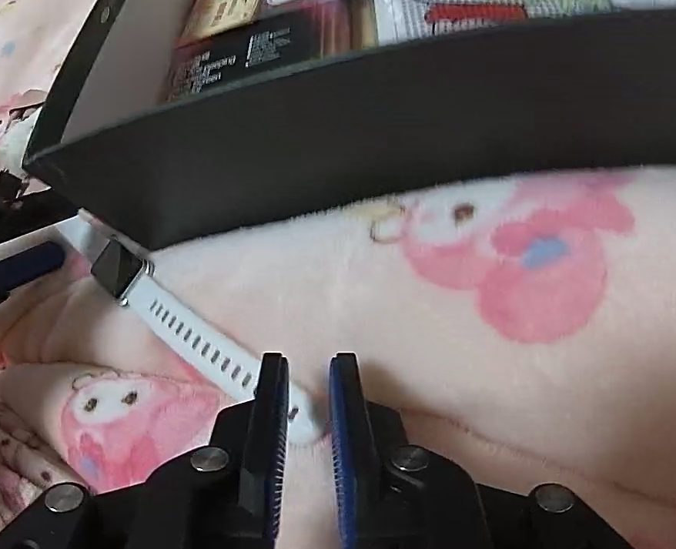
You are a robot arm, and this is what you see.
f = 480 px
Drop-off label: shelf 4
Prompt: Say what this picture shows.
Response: A gripper's two dark jaws are open near a watch with a pale strap, lying on a soft pink blanket beside a black box.

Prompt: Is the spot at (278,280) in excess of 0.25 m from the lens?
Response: No.

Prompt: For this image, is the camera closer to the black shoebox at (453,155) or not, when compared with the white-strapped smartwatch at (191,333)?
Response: Yes.

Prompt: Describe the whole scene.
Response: A pale pink, fleecy blanket covers the surface, and a black open box holding some printed items sits on it at the top. A watch with a dark face and a light strap lies by the box's corner. Two black gripper jaws with blue inner faces reach in from the bottom.

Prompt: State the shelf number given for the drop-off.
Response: The drop-off is shelf 4.

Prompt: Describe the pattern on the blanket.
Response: It is printed with pink and white cartoon characters on a pale pink background.

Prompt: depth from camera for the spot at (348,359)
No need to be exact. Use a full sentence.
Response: The camera sees the spot at (348,359) at a depth of 0.12 m.

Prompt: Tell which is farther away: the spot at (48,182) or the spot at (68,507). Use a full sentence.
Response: Of the pair the spot at (48,182) and the spot at (68,507), the one farther out is the spot at (48,182).

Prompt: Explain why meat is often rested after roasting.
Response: Resting lets the juices settle, so less of them runs out when the meat is cut.

